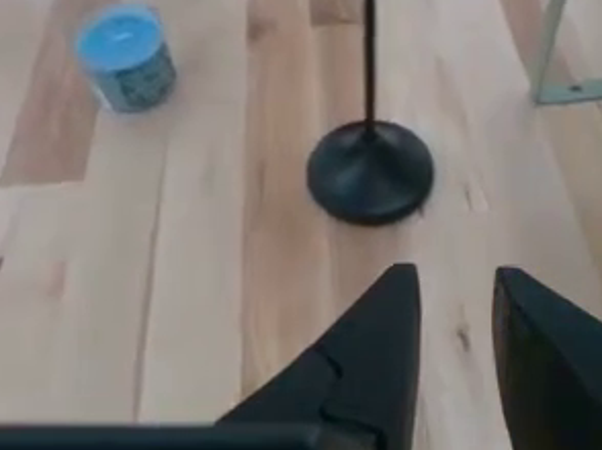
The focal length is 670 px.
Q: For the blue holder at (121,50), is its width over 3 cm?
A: yep
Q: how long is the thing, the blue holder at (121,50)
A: approximately 6.4 cm
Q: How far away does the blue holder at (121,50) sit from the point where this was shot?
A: approximately 37.5 cm
